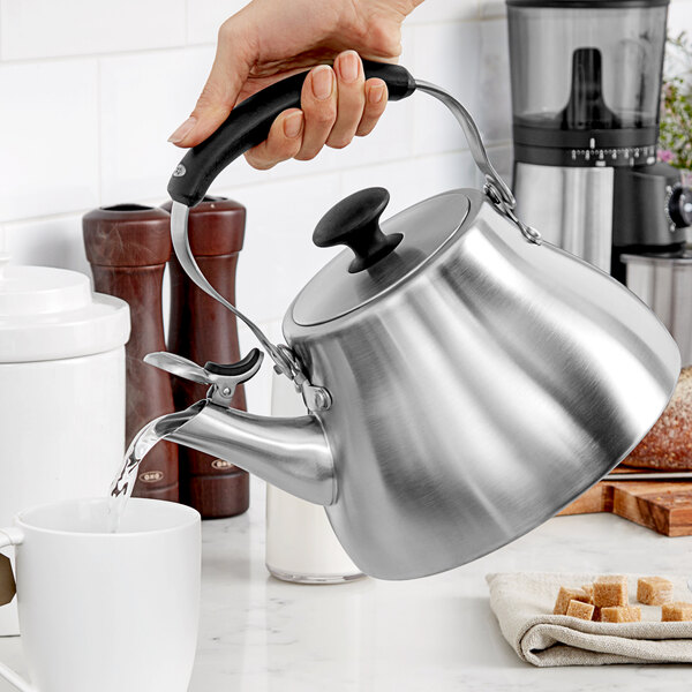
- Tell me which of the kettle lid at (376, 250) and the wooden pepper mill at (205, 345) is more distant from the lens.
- The wooden pepper mill is the more distant one.
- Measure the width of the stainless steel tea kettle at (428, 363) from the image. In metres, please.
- Maybe 0.247m.
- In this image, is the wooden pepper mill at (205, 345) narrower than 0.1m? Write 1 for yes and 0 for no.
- 1
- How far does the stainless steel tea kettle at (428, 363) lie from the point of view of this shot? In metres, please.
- 0.991m or so.
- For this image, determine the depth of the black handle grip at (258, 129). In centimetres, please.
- Its depth is about 104.9cm.
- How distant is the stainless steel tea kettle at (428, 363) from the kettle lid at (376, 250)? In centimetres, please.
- Best guess: 8.7cm.
